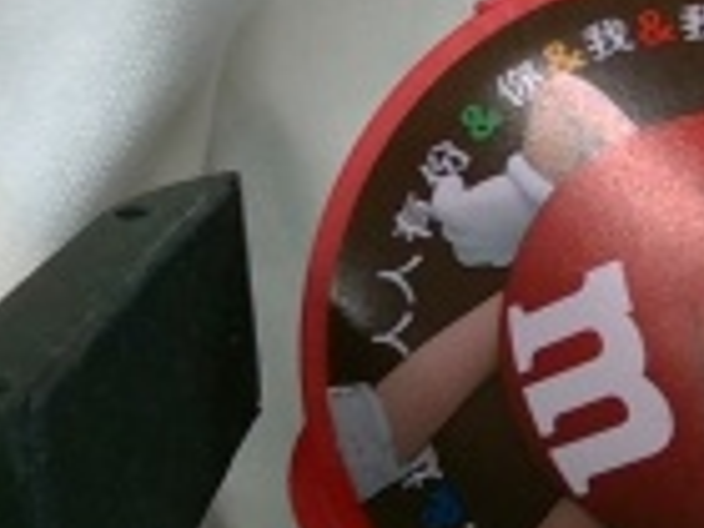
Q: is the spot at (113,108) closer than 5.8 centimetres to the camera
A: nope
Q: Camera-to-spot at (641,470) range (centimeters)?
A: 7.9 centimetres
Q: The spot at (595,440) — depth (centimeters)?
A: 8.0 centimetres
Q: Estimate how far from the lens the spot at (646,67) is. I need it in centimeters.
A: 8.4 centimetres
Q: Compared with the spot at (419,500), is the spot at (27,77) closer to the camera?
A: nope
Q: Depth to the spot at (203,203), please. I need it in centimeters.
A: 9.0 centimetres
